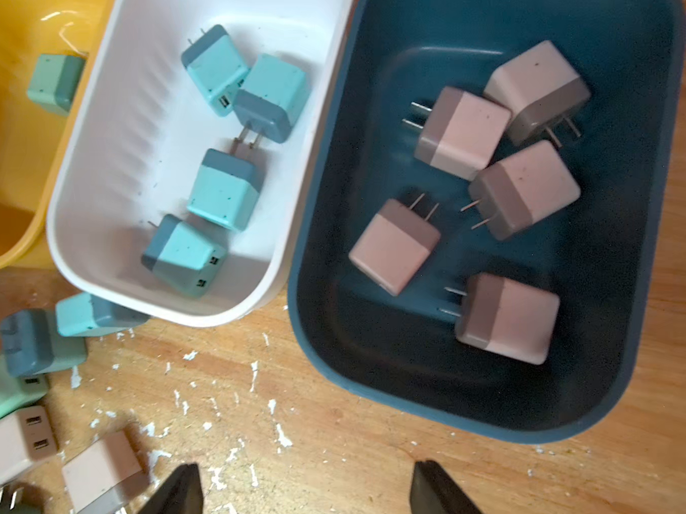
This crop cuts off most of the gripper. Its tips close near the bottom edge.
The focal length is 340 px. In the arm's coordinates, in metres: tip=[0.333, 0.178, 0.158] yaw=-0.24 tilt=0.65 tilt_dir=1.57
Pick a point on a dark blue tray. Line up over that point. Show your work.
Dark blue tray: pixel (651, 202)
Where the gripper would land: (344, 401)
Offset right in the picture ≈ 0.149 m
Offset up in the picture ≈ 0.098 m
Picture right, in the arm's axes = (cos(yaw), sin(yaw)) = (cos(-0.24), sin(-0.24)) = (0.971, -0.238)
Picture up, in the arm's axes = (-sin(yaw), cos(yaw)) = (0.238, 0.971)
Move = offset right * picture right + offset up * picture up = 0.149 * (0.971, -0.238) + 0.098 * (0.238, 0.971) = (0.168, 0.060) m
Target = tip + move = (0.333, 0.178) + (0.168, 0.060) = (0.501, 0.238) m
Distance to move = sqrt(0.168^2 + 0.060^2) = 0.178 m
Lined up before the move (within 0.02 m)? 0.178 >= 0.02, so no
